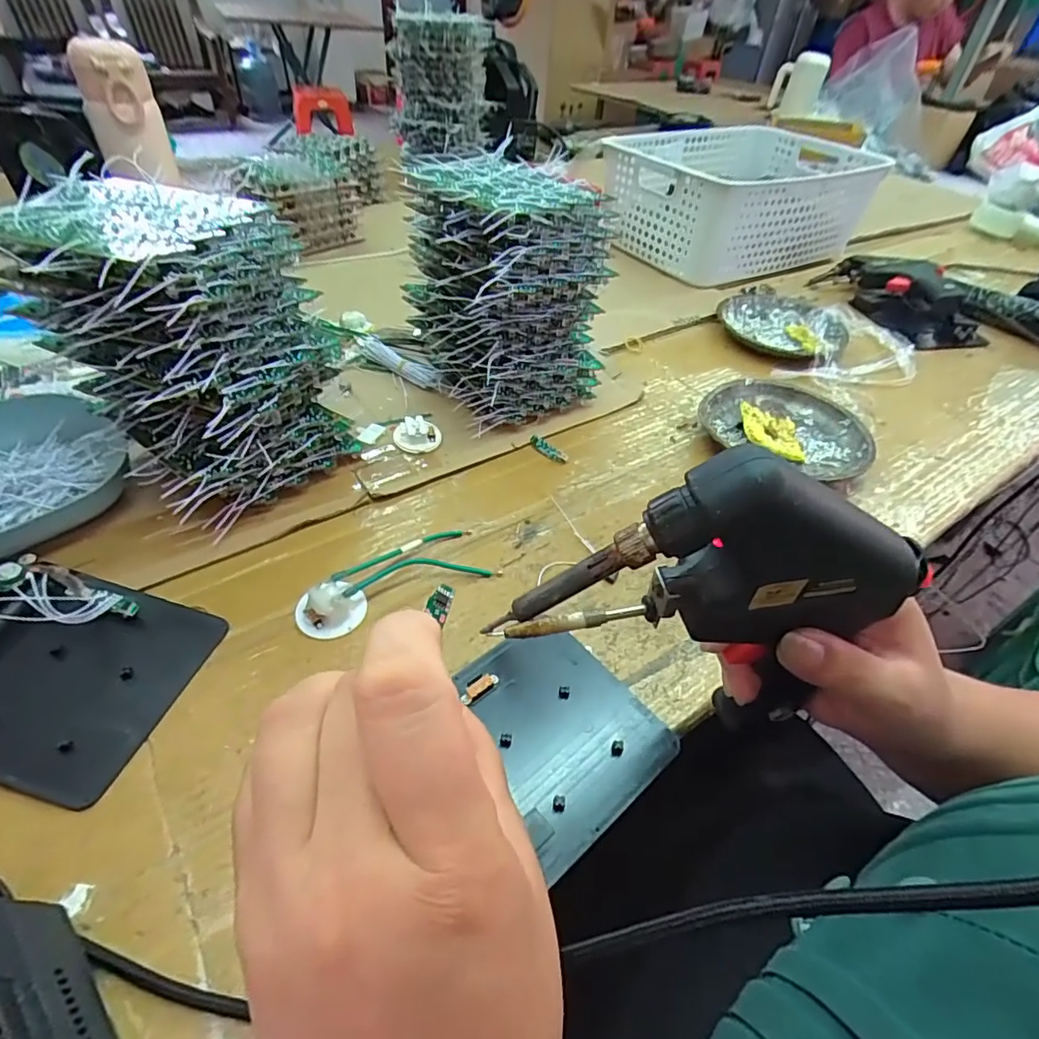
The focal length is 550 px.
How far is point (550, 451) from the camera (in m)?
0.485
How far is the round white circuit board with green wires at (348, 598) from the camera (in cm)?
36.2
